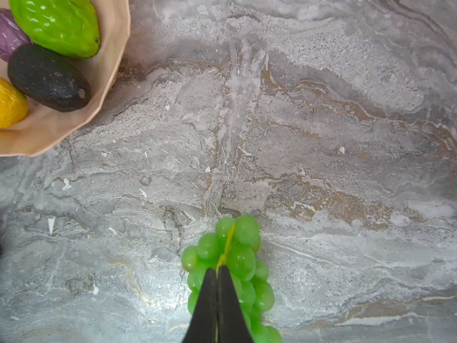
Q: how far apart the bright green bumpy fruit at (58, 24) and the purple fruit at (3, 35)
A rough figure will do.
A: 68 mm.
Q: how far apart the fruit bowl at (32, 136) and the dark avocado at (45, 77)
A rough figure will do.
A: 65 mm.
Q: For a two-finger grasp, how wide is the dark avocado? A rough figure will do.
A: 51 mm.
